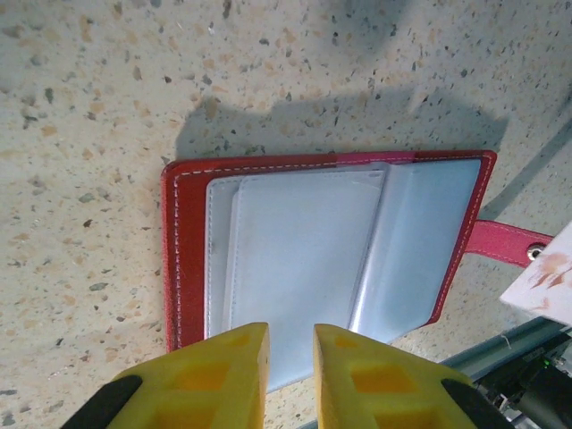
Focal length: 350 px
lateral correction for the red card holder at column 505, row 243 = right
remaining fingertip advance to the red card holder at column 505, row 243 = 9.9 cm
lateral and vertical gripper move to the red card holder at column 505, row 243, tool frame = right by 11.9 cm, down by 2.9 cm
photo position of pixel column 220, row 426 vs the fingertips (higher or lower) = lower
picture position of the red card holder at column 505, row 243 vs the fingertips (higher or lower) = higher
